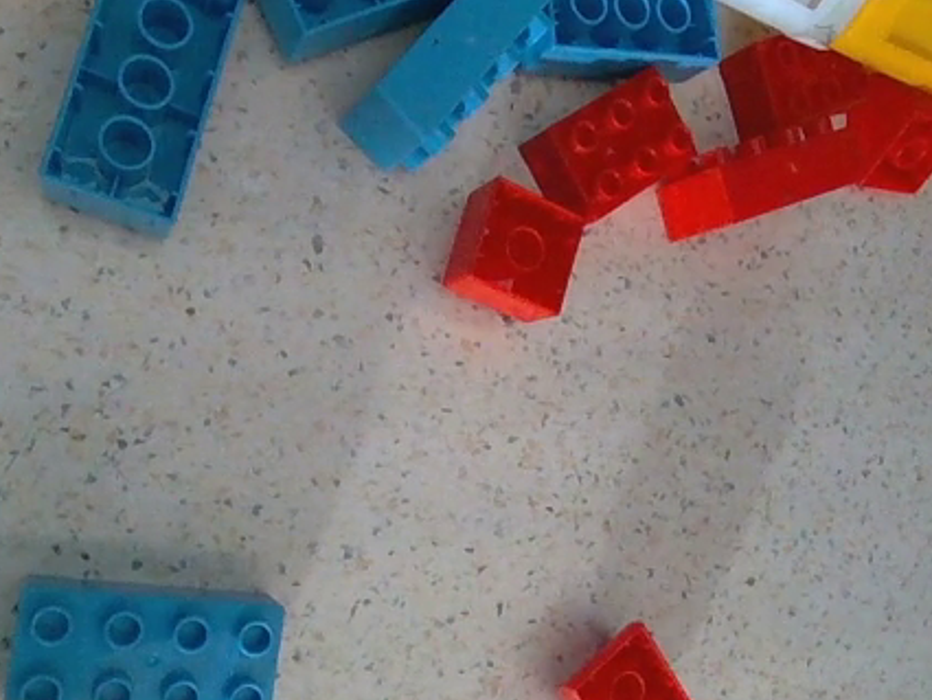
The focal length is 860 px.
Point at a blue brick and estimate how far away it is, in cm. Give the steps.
Location: (104, 650)
Endpoints: (15, 645), (275, 667)
Apparent size = √((275 - 15)² + (667 - 645)²) = 261 px
Actual size ≈ 6.2 cm
Depth = focal length × actual size / apparent size = 860 × 6.2 / 261 = 20.4 cm
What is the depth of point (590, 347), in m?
0.285
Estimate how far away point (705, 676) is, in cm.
30.7
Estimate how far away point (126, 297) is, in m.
0.225
